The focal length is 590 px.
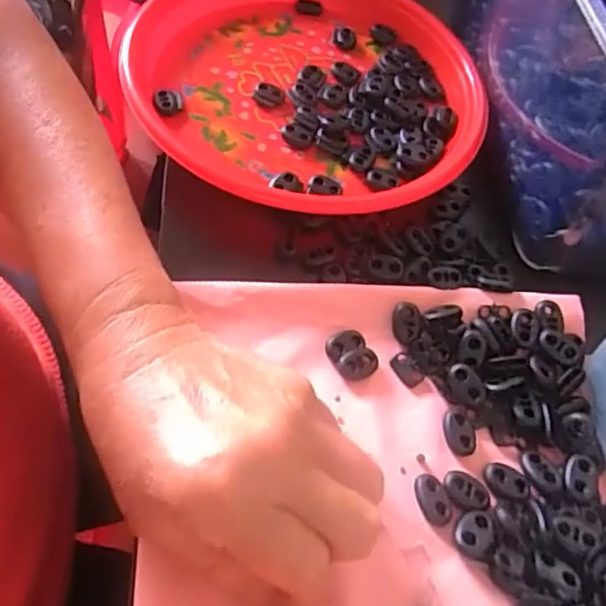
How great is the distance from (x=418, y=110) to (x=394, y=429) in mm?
213

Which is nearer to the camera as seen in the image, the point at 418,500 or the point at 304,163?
the point at 418,500

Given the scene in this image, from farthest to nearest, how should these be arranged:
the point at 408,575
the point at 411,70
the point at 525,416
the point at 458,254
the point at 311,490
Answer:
1. the point at 411,70
2. the point at 458,254
3. the point at 525,416
4. the point at 408,575
5. the point at 311,490

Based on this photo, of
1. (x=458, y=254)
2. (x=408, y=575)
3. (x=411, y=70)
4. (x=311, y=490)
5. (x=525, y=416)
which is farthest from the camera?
(x=411, y=70)

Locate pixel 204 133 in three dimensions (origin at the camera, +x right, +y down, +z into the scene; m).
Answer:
(-0.063, -0.109, 0.366)

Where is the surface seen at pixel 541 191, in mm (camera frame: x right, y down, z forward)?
(135, -65, 338)

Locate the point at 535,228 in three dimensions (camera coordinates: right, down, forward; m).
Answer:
(0.134, -0.045, 0.349)

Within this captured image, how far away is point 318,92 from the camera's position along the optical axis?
0.391 metres

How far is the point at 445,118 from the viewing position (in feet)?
1.288

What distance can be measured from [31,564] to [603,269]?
1.121 feet

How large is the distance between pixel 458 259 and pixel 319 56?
7.19 inches

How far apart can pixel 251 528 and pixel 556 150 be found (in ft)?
0.842

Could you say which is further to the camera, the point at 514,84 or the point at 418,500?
the point at 514,84

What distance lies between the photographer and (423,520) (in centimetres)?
29.2

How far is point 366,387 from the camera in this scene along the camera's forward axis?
0.316 metres

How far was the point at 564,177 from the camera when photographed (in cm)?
33.0

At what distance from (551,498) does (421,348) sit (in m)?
0.087

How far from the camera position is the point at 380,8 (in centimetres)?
42.8

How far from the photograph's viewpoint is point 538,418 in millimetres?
317

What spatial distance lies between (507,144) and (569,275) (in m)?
0.088

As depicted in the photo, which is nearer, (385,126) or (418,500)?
(418,500)

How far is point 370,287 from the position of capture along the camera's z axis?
13.06 inches

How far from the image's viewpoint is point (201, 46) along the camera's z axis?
1.316ft
